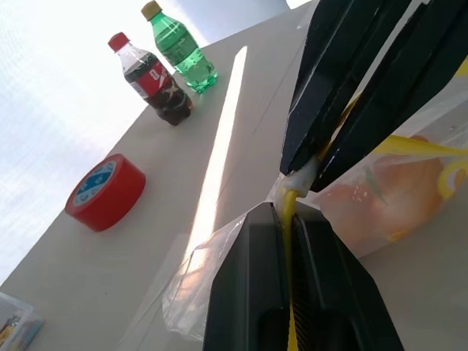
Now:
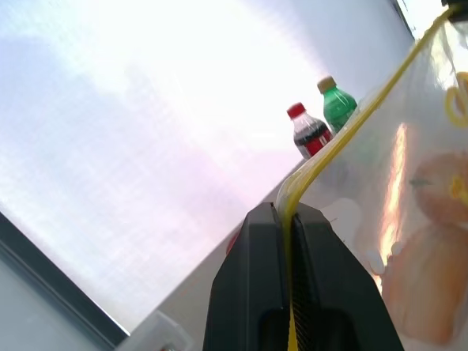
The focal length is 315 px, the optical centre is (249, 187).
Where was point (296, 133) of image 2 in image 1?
[124, 68]
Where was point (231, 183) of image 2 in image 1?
[69, 133]
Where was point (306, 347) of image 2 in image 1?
on the gripper
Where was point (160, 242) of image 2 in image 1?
out of view
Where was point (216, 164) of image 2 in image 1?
[43, 112]
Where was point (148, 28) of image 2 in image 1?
out of view
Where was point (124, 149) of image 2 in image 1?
out of view
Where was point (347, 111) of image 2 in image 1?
[178, 39]
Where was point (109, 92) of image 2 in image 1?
out of view
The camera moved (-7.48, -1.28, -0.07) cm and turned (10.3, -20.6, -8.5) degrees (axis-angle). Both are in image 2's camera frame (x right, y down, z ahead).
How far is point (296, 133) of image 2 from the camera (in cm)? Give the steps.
In image 1: (124, 68)
Lens distortion: small
With the camera's turn undone = (124, 68) rotated by (-10.3, 20.6, 8.5) degrees = (259, 127)
Parallax in x = 259 - 296 = -37 px
Pixels from centre = 259 - 249 = 10 px
Depth = (focal length * move right - pixels from centre * move ahead) / parallax = (315 * (-7.48) - 10 * (-0.07)) / (-37) = (-2356.2 - (-0.7)) / (-37) = -2355.5 / (-37) = 63.7 cm
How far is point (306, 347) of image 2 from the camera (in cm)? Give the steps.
In image 1: it moves with the camera, so can't triangulate
Estimated depth ≈ 6.8 cm
